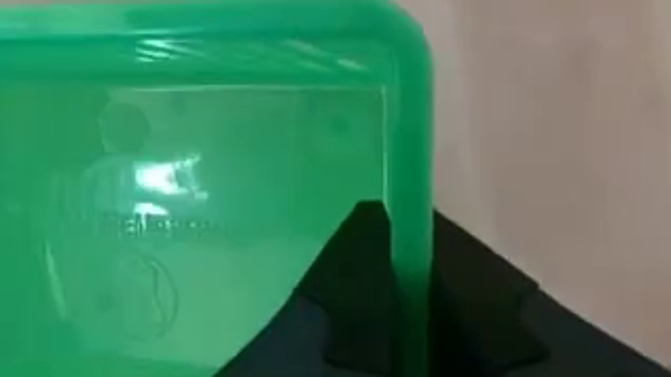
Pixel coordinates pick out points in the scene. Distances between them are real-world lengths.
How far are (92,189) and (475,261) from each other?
0.11 meters

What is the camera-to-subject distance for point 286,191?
0.16 m

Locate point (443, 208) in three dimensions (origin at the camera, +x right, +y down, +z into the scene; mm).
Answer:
(29, 5, 188)

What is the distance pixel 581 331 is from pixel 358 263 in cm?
2.6

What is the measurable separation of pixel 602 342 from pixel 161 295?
0.12 meters

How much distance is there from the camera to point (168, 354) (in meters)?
0.17

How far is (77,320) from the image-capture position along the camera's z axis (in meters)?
0.17

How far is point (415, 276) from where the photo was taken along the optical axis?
8.2 cm

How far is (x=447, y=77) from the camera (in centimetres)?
18.5

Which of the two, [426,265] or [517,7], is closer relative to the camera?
[426,265]

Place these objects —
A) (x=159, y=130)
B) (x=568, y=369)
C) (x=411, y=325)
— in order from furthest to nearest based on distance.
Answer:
(x=159, y=130), (x=411, y=325), (x=568, y=369)

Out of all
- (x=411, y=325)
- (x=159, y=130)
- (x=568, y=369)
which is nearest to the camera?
(x=568, y=369)

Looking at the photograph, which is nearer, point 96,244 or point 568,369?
point 568,369

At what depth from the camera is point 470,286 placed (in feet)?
0.25

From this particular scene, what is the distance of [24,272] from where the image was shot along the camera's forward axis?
0.560 feet

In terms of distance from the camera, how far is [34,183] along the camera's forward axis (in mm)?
166

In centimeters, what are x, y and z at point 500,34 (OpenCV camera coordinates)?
(4.5, -4.2, 18.4)

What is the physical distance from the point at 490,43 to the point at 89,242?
0.12 m

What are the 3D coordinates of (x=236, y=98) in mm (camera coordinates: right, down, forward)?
(-23, -21, 156)

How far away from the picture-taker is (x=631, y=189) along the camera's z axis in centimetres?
18.5

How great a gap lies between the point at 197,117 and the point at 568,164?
3.93 inches

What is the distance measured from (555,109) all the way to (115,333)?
0.13 m

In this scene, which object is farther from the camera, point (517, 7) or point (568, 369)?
point (517, 7)
